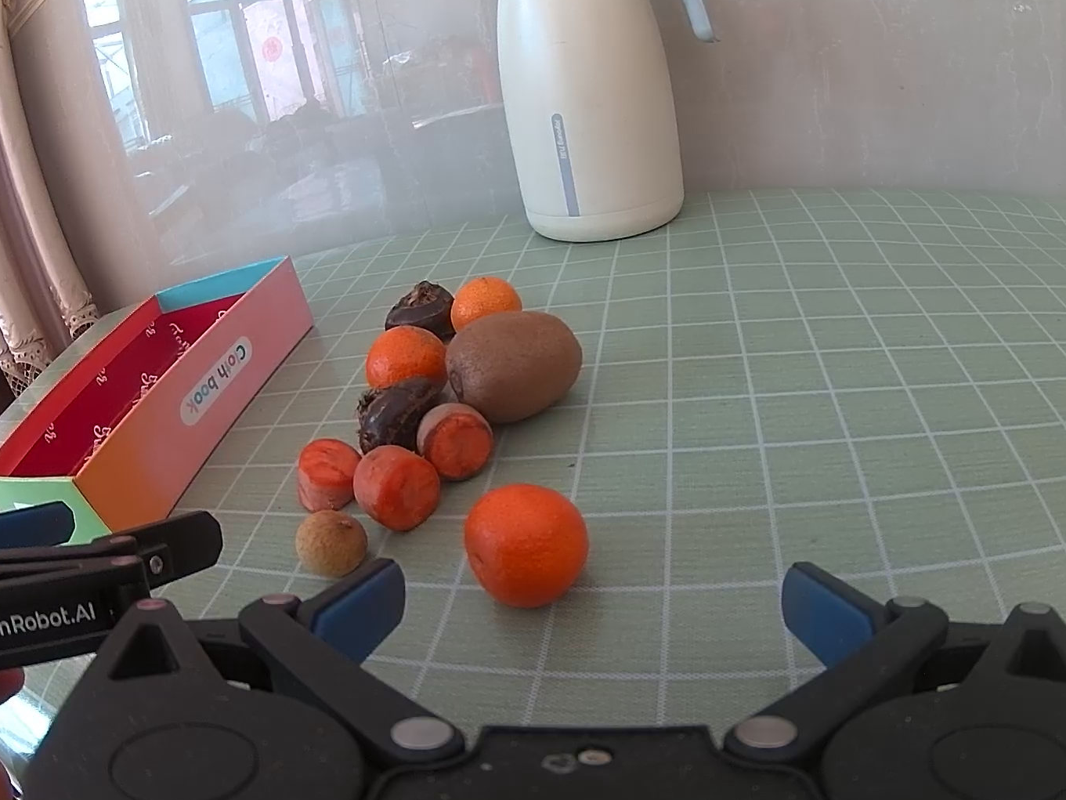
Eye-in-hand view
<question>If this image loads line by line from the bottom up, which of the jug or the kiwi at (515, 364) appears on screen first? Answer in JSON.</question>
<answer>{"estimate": "the kiwi"}</answer>
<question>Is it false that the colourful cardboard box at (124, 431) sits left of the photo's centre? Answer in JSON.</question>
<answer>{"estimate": "no"}</answer>
